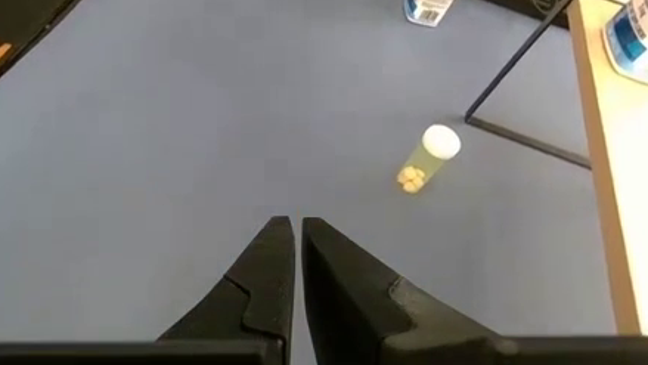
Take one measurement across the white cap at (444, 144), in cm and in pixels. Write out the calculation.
Actual size ≈ 2.7 cm
Edges: (426, 130), (456, 153)
Size in the image = √((456 − 426)² + (153 − 130)²) = 38 px
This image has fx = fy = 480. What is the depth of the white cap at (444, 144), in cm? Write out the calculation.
Depth = focal length × actual size ÷ size in the image = 480 × 2.7 ÷ 38 = 34.1 cm
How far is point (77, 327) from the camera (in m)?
0.282
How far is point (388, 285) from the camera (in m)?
0.072
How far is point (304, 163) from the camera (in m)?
0.385
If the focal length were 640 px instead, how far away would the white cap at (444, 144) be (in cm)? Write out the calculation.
Depth = focal length × actual size ÷ size in the image = 640 × 2.7 ÷ 38 = 45.5 cm
